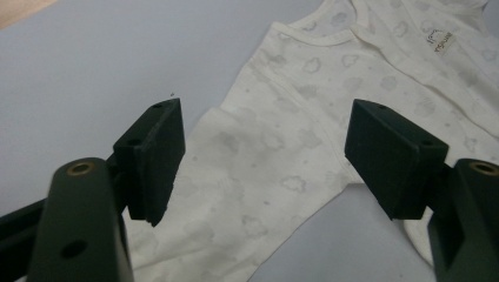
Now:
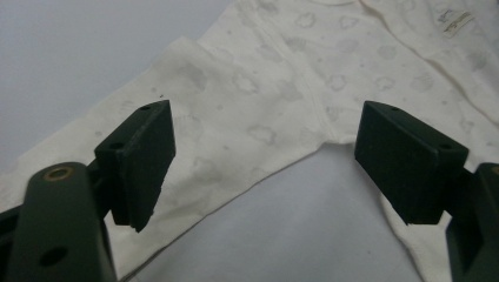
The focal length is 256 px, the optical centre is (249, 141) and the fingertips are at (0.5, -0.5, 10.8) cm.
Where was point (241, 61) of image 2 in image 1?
[263, 117]
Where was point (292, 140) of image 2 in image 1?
[320, 185]
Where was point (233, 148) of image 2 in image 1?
[272, 202]
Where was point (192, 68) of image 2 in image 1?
[224, 135]
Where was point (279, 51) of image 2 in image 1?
[294, 101]
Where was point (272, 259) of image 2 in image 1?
out of view
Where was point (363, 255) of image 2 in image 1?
[396, 279]
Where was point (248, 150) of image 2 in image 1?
[285, 201]
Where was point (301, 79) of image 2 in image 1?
[318, 125]
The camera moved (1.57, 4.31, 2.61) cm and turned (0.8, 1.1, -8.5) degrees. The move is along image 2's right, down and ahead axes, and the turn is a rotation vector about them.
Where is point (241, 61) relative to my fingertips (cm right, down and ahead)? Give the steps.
Same point in image 1: (263, 117)
Lens distortion: small
Corrected for the turn = (263, 117) rotated by (-0.8, -1.1, 8.5) degrees = (261, 123)
Parallax in y = 123 - 61 = 62 px
Pixels from centre = 123 - 141 = -18 px
Depth = (focal length × move down - pixels from centre × move ahead) / parallax = (256 × 4.31 - (-18) × 2.61) / 62 = (1103.36 - (-46.98)) / 62 = 1150.34 / 62 = 18.6 cm
Right of the camera = (x - centre x) × depth / focal length = (241 - 249) × 18.6 / 256 = -0.6 cm
Down from the camera = (y - centre y) × depth / focal length = (61 - 141) × 18.6 / 256 = -5.8 cm
Offset = (right, down, depth) - fingertips = (-0.6, -5.8, 18.6) - (0.5, -0.5, 10.8) = (-1.1, -5.3, 7.8) cm
Would closing now pinch that exact spot? no
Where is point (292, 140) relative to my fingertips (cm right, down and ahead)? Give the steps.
Same point in image 1: (320, 185)
Lens distortion: small
Corrected for the turn = (320, 185) rotated by (-0.8, -1.1, 8.5) degrees = (307, 198)
Parallax in y = 198 - 140 = 58 px
Pixels from centre = 198 - 141 = 57 px
Depth = (focal length × move down - pixels from centre × move ahead) / parallax = (256 × 4.31 - 57 × 2.61) / 58 = (1103.36 - 148.77) / 58 = 954.59 / 58 = 16.5 cm
Right of the camera = (x - centre x) × depth / focal length = (292 - 249) × 16.5 / 256 = 2.8 cm
Down from the camera = (y - centre y) × depth / focal length = (140 - 141) × 16.5 / 256 = -0.1 cm
Offset = (right, down, depth) - fingertips = (2.8, -0.1, 16.5) - (0.5, -0.5, 10.8) = (2.3, 0.4, 5.7) cm
Would closing now pinch that exact spot? no
